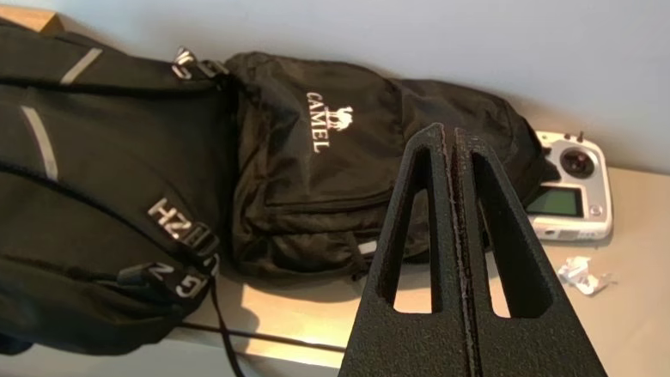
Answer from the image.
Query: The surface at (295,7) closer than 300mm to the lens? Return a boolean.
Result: False
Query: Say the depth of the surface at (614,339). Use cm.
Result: Approx. 61.5cm.
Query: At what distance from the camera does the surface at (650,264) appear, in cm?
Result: Approx. 67.5cm.
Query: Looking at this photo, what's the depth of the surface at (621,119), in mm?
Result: Approx. 715mm.
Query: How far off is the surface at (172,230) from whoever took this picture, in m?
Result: Approx. 0.539m.
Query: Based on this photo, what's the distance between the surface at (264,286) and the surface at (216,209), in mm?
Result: Approx. 119mm.
